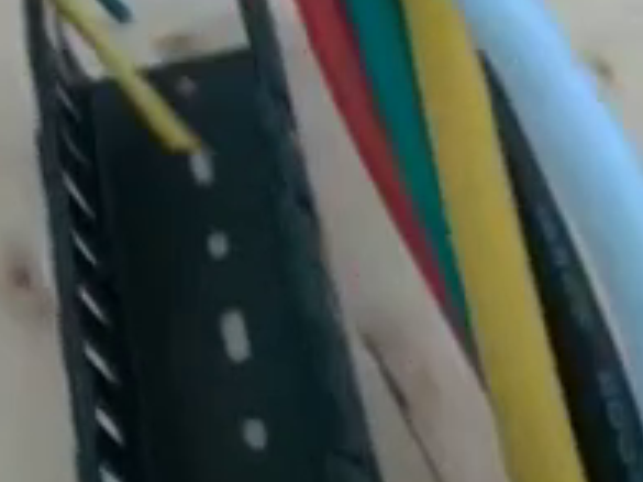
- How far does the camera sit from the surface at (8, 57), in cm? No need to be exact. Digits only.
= 30
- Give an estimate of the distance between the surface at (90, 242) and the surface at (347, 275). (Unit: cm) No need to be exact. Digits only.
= 6
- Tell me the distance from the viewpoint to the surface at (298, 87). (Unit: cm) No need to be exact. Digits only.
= 28
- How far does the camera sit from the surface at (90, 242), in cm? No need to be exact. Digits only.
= 25
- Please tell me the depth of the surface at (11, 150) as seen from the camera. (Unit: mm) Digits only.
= 284
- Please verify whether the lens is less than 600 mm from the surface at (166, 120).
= Yes
